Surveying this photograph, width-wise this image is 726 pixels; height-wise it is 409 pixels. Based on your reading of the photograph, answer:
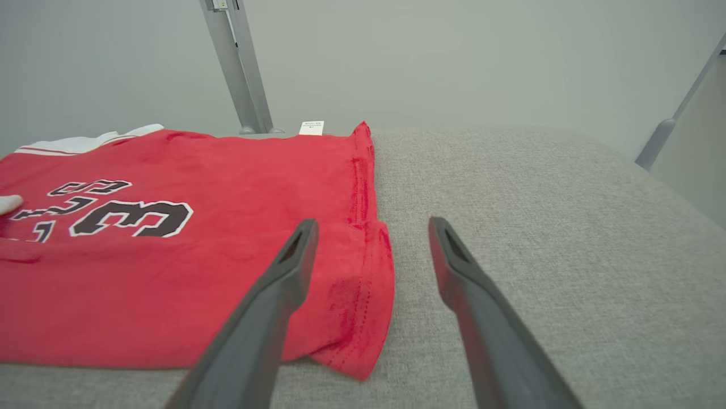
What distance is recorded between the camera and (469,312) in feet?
0.236

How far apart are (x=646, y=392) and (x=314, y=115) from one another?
2.060 feet

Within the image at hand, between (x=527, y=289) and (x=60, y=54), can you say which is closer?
(x=527, y=289)

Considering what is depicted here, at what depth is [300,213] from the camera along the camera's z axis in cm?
20.3

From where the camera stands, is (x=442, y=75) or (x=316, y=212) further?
(x=442, y=75)

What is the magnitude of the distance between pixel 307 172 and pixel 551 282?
0.651 ft

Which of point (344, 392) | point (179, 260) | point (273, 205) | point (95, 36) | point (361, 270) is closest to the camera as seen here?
point (344, 392)

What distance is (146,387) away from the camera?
125 millimetres

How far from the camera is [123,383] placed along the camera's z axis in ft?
0.414

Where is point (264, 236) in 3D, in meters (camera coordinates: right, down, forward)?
(-0.066, 0.021, 0.186)

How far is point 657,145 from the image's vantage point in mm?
684

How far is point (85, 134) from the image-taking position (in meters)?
0.650

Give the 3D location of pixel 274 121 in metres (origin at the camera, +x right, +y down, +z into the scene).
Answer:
(-0.202, -0.188, 0.634)

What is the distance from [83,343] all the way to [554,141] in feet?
1.416

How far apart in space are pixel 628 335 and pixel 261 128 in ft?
2.216

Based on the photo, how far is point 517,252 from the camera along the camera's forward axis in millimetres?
185

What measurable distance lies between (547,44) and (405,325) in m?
0.643

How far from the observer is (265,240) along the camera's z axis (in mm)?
181

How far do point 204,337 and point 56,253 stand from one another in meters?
0.131

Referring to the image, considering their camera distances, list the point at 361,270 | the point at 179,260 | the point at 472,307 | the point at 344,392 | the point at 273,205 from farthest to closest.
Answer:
the point at 273,205 > the point at 179,260 > the point at 361,270 > the point at 344,392 > the point at 472,307

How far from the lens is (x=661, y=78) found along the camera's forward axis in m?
0.580

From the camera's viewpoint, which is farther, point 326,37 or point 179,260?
point 326,37

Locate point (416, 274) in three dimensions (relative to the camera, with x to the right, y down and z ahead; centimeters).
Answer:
(3.3, 4.3, 17.2)
